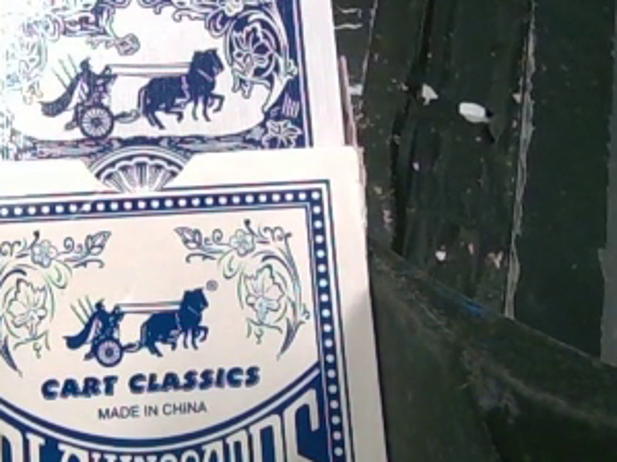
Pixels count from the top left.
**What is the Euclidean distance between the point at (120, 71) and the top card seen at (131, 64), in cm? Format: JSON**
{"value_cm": 0.2}

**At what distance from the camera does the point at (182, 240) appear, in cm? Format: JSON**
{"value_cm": 11.4}

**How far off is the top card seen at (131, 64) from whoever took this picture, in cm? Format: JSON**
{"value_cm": 11.8}

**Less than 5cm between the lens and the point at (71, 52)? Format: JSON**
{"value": false}

